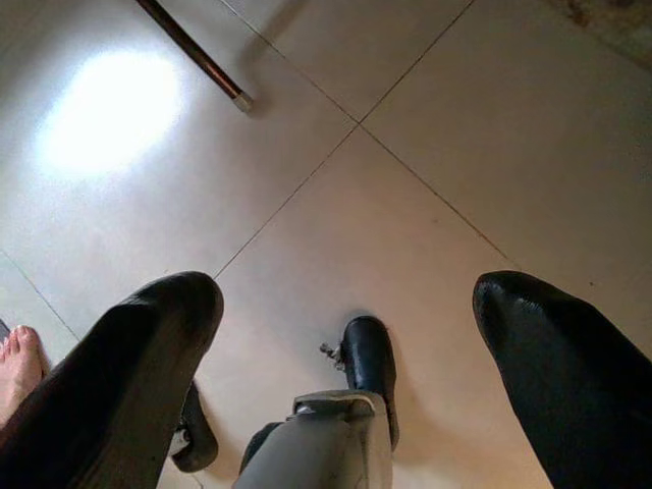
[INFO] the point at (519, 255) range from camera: 56.5 cm
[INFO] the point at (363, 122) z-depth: 61.8 cm
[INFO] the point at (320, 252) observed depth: 62.3 cm
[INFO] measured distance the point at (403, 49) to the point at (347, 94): 10.6 cm
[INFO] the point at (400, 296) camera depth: 59.7 cm
